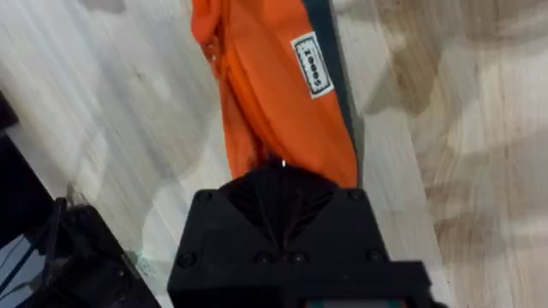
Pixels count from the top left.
Is the gap between the camera and the small white label located at (312, 65) smaller than 40 cm? Return JSON.
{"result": true}

Is the gap between the camera and pixel (385, 155) smaller than 12 cm? Return JSON.
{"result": false}

Is the gap between the camera and pixel (374, 163) smaller than 40 cm? Return JSON.
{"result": true}

